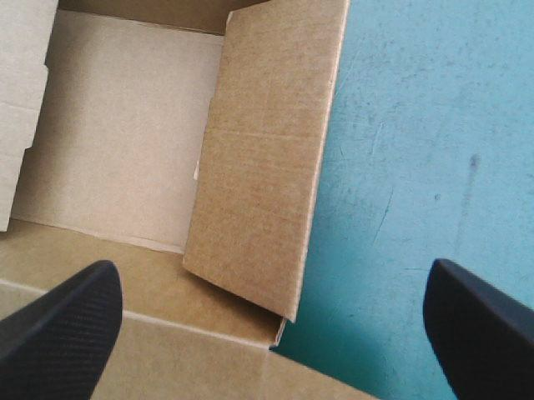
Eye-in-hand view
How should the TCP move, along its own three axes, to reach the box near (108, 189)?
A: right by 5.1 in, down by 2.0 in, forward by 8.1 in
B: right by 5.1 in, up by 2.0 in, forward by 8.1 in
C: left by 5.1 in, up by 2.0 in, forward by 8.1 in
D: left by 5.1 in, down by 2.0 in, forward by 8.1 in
D

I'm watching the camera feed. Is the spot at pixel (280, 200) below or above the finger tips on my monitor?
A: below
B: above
B

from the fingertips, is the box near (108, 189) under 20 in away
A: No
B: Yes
B

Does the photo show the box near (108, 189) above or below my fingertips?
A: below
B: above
B

